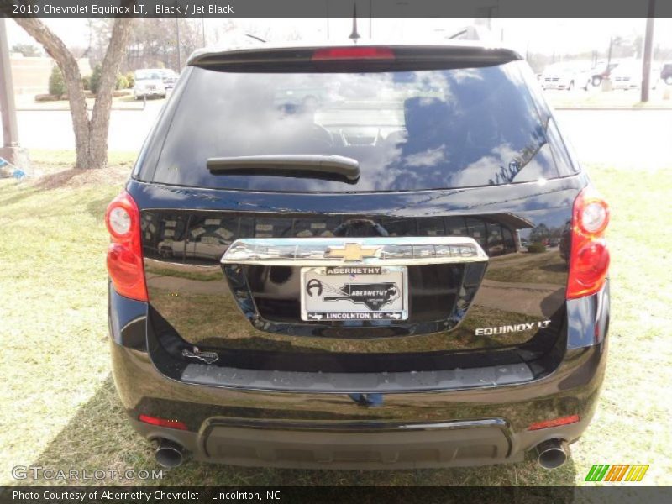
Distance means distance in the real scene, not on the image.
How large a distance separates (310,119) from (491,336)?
3.21 feet

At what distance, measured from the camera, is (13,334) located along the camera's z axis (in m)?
4.15

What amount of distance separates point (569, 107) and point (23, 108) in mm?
31152

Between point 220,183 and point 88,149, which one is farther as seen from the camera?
point 88,149

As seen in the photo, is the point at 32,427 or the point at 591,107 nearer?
the point at 32,427

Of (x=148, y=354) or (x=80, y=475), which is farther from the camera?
(x=80, y=475)

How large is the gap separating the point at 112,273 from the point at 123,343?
252 mm

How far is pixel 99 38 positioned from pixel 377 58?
7083 centimetres

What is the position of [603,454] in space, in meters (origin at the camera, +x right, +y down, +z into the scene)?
(1.25, 0.95, 2.83)

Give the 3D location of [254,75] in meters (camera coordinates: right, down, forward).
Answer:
(-0.30, -0.65, 2.23)

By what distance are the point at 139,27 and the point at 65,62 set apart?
55.8 metres

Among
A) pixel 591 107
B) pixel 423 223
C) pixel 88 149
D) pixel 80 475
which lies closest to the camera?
pixel 423 223

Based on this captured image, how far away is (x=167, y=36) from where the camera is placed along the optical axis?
61906mm

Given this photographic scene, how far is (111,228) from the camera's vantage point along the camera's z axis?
2094mm

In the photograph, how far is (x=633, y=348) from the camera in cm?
386

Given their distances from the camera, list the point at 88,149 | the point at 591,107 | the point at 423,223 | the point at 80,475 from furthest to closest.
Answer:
the point at 591,107
the point at 88,149
the point at 80,475
the point at 423,223

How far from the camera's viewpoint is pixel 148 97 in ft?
133

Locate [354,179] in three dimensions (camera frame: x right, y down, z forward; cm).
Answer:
(6, -23, 195)

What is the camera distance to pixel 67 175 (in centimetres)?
988

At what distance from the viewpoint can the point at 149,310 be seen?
81.7 inches

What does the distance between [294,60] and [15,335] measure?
3091 mm

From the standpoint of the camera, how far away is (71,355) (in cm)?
385

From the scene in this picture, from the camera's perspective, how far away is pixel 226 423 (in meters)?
2.01
